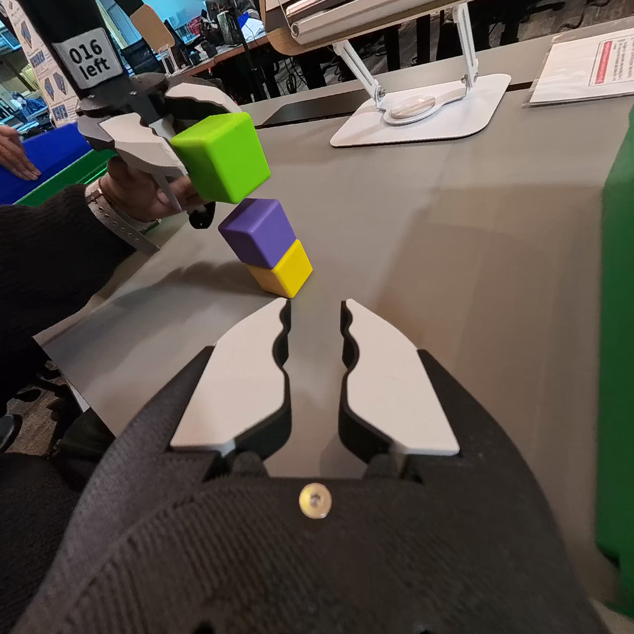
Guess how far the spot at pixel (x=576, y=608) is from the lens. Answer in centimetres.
4.2
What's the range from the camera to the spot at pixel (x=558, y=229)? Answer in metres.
0.212
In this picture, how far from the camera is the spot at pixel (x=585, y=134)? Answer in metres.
0.264
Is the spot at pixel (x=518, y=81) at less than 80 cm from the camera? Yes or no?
Yes
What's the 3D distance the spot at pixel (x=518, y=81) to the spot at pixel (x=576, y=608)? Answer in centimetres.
54.2
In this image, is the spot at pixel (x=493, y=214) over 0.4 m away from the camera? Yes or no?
No
